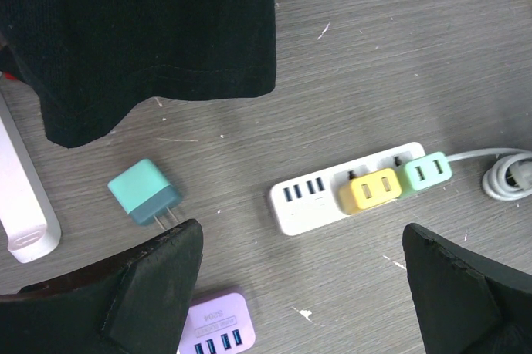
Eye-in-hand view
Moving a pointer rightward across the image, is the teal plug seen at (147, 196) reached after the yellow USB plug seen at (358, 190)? No.
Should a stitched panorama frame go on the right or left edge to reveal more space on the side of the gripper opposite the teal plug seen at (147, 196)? Right.
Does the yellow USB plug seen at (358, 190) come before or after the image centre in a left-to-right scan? After.
